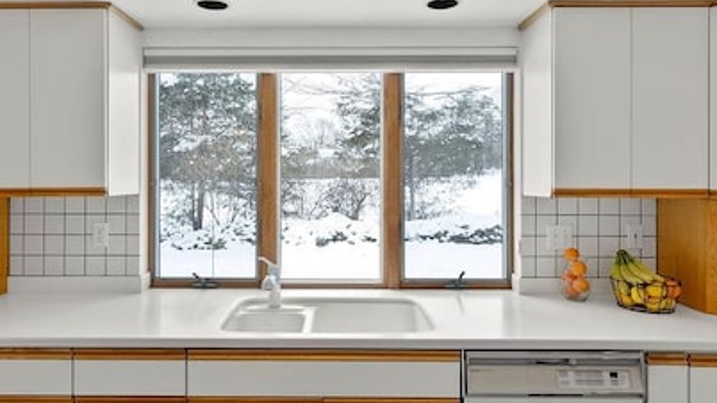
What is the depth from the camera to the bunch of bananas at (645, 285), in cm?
233.2
